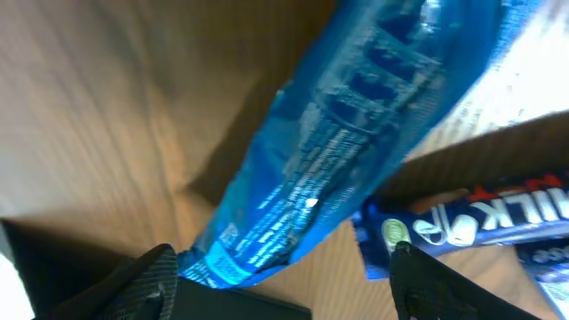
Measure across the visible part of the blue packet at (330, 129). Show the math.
Physical span ≈ 4.3 cm
Edges: (283, 89), (385, 177)
Span in pixels = √((385 − 283)² + (177 − 89)²) = 135 px
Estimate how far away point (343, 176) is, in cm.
8.9
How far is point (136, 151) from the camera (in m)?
0.170
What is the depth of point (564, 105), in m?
0.091
